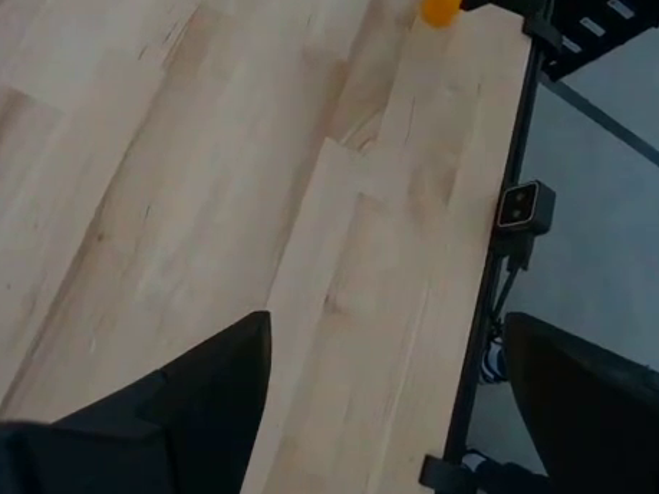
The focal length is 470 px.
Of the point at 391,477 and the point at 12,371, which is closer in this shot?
the point at 12,371

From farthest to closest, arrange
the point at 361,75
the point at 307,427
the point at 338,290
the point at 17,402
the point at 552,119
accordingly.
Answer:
the point at 552,119
the point at 361,75
the point at 338,290
the point at 307,427
the point at 17,402

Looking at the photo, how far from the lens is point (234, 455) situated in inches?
3.28

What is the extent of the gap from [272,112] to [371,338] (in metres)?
0.21

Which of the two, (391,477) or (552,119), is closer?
(391,477)

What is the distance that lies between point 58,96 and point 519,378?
0.37 metres

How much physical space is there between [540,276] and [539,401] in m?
1.64

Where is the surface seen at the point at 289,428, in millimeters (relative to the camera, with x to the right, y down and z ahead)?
(-31, 142, 363)

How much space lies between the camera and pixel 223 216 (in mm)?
371

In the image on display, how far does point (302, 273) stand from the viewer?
1.273 ft

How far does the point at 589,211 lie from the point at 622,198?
21.7 cm

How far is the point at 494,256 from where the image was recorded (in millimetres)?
462

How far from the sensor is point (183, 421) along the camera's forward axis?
6.3 centimetres

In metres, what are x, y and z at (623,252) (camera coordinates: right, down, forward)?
(1.151, 0.019, 1.755)

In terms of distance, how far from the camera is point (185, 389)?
0.07m

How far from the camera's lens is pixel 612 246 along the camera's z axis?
173.6 cm

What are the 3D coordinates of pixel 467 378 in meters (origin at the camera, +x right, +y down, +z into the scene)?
(0.130, 0.124, 0.431)

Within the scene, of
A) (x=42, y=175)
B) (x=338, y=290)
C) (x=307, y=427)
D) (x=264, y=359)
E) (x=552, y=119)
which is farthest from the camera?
(x=552, y=119)

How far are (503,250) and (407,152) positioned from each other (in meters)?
0.14

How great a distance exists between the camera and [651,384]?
67 millimetres

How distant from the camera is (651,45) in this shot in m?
2.07

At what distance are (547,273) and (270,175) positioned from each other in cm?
145.3

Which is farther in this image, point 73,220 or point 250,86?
point 250,86
